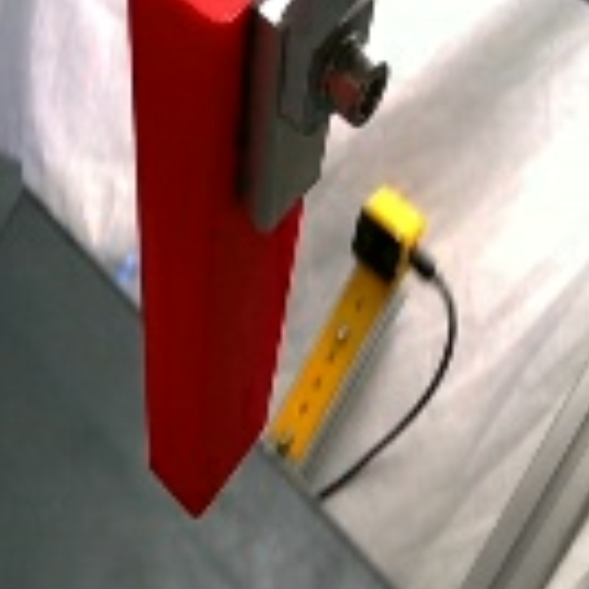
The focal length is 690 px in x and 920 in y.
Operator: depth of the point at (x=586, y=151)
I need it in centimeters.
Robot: Approx. 58.8 cm.
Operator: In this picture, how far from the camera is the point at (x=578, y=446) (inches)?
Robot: Approx. 20.9 in.
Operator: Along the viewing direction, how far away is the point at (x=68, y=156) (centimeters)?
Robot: Approx. 71.0 cm.
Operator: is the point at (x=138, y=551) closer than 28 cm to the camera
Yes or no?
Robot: No.
